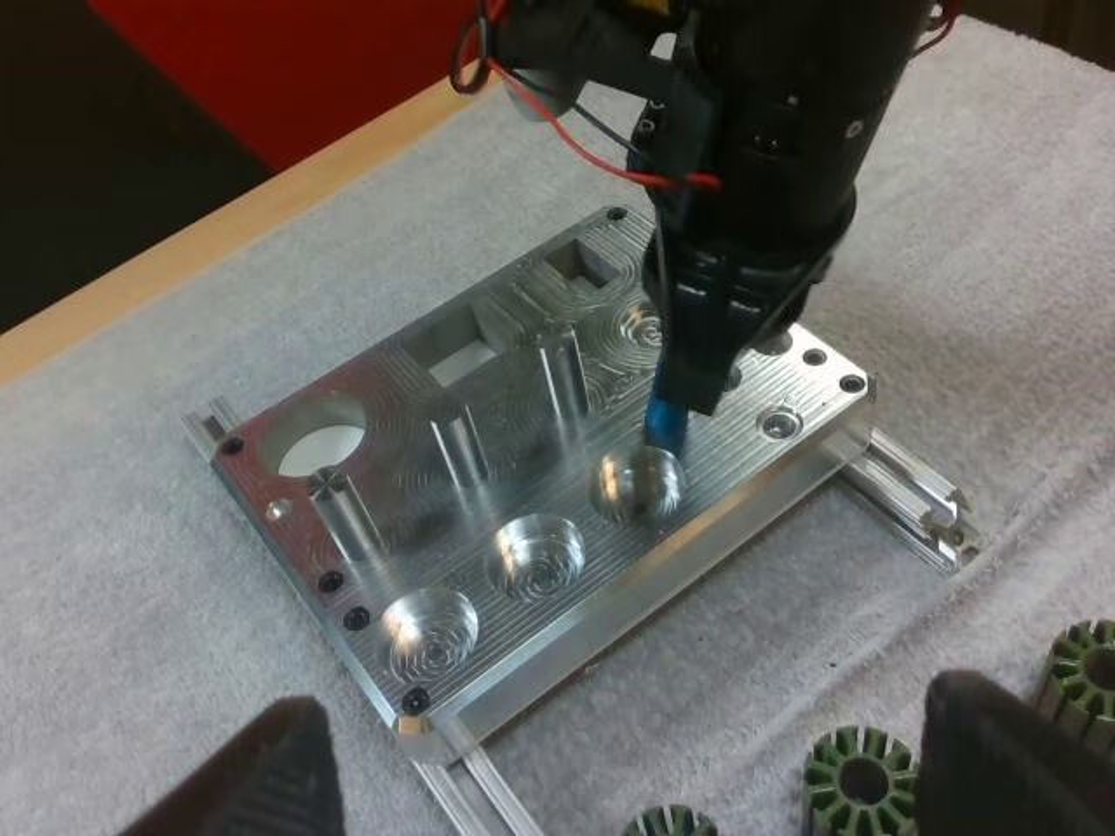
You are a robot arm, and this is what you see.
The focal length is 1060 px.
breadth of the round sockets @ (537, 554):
0.04 m
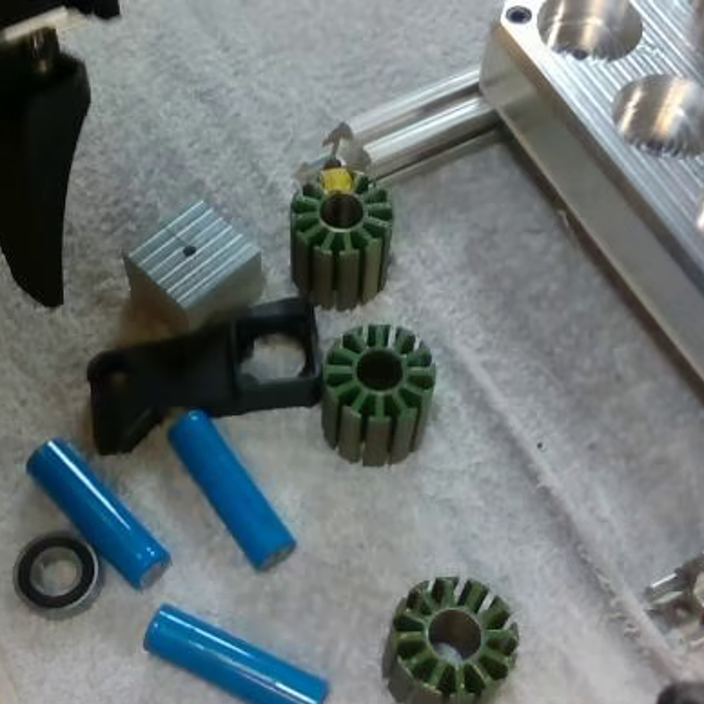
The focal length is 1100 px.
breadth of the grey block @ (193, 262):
0.05 m
